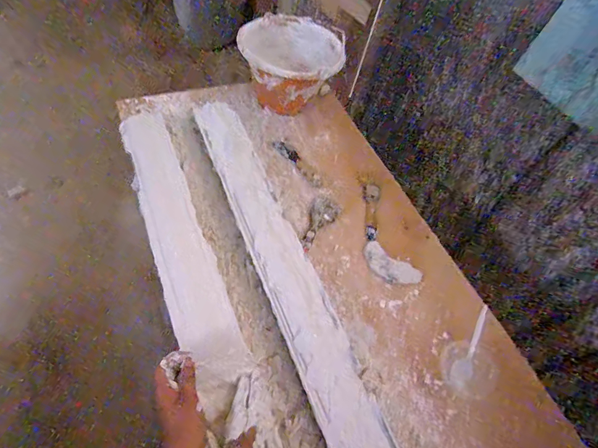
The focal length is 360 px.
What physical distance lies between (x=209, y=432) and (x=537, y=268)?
2.305 ft

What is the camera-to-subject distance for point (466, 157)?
38.26 inches

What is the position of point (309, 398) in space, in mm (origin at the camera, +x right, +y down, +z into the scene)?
(16, 288, 605)

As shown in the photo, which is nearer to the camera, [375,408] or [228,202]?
[375,408]

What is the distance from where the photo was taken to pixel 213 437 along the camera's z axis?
0.510m

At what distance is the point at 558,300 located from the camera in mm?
741

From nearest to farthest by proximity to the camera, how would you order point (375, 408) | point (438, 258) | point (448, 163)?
point (375, 408) → point (438, 258) → point (448, 163)

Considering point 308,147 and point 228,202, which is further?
point 308,147

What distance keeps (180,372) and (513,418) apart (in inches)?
23.37

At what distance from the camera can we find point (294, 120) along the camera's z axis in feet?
3.394

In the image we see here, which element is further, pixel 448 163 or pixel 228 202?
pixel 448 163

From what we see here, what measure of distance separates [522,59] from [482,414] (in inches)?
33.70

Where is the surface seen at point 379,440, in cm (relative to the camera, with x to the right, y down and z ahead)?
(12.2, 33.6, 58.0)

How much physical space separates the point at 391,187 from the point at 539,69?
45.9cm

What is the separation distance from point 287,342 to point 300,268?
0.143 meters

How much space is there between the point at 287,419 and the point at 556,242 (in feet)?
2.051

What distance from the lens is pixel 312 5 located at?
178.1 centimetres

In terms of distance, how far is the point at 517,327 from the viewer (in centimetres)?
79.0

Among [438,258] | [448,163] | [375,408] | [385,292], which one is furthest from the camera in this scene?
[448,163]

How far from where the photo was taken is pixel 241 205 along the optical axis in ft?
2.603

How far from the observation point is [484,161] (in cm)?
93.8

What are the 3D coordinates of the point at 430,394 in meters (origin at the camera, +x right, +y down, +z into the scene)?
(0.244, 0.320, 0.712)

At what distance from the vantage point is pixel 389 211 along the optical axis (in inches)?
36.55
